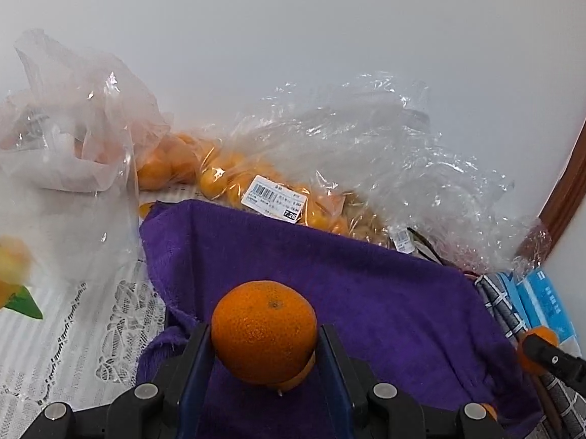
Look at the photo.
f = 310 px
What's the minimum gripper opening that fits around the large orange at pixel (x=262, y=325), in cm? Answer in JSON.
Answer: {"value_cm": 3.9}
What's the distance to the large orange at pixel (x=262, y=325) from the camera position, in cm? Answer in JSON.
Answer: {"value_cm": 10.6}
